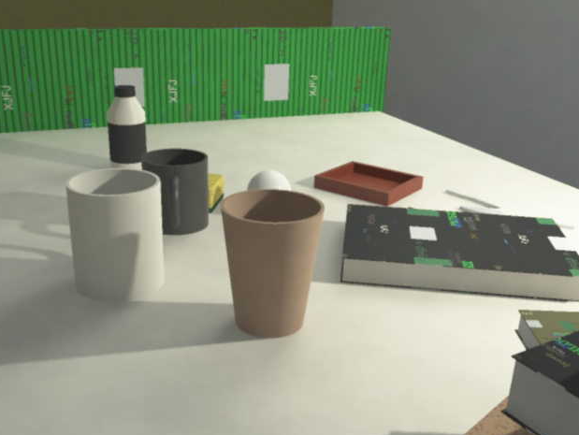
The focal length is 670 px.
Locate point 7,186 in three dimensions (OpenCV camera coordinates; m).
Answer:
(-0.388, -0.042, 0.916)

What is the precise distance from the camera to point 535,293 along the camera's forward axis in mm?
655

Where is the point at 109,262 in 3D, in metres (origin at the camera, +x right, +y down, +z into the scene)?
(-0.162, 0.041, 0.602)

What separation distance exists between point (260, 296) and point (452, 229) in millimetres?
290

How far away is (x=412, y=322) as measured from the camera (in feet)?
1.973

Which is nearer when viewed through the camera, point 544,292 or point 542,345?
point 542,345

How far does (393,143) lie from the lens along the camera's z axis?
4.002 ft

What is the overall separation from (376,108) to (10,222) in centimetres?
90.2

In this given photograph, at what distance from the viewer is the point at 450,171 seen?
3.484 feet

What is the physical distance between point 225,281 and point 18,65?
726mm

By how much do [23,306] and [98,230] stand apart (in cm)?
10.0

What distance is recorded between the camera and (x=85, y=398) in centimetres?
47.6

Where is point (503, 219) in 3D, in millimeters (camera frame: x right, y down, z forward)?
(249, 2, 784)

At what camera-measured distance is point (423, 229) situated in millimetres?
744

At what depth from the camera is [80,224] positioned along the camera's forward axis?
23.45 inches

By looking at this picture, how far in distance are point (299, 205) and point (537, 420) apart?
11.77 inches

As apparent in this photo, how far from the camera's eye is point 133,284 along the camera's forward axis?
616 millimetres

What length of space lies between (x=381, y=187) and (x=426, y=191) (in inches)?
2.54

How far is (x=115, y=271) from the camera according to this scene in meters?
0.605
